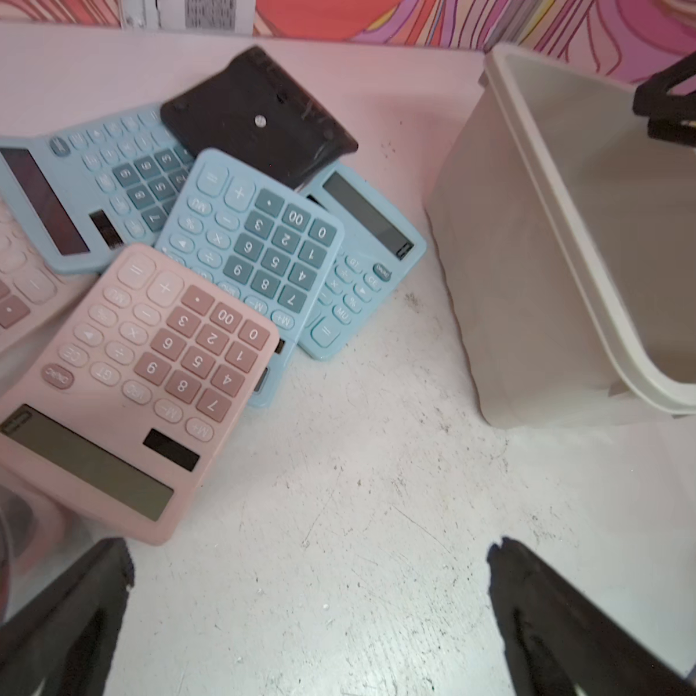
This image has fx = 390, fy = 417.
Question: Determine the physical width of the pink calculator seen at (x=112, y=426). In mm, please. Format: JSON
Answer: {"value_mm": 118}

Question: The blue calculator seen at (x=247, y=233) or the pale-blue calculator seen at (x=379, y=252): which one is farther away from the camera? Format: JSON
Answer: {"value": "pale-blue calculator"}

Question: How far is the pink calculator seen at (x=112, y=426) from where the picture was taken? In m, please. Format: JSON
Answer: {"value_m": 0.225}

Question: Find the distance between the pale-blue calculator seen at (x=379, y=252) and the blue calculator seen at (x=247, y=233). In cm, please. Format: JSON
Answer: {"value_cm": 12.6}

